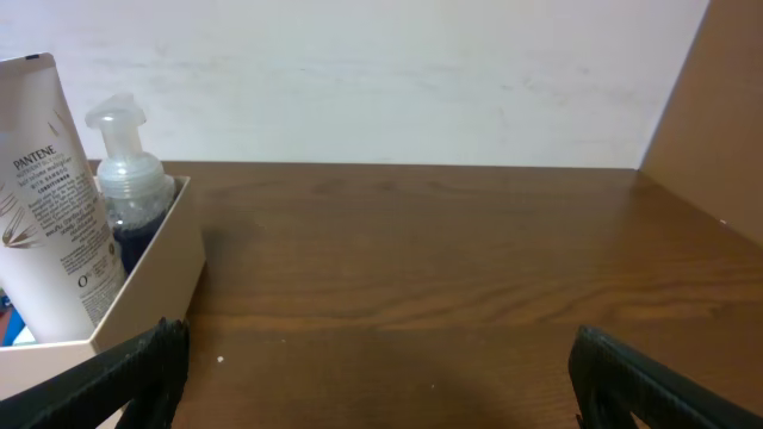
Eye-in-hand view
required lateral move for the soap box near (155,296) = Left
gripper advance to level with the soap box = 5.5 in
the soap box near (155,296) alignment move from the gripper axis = 6.0 in to the left and 3.5 in down
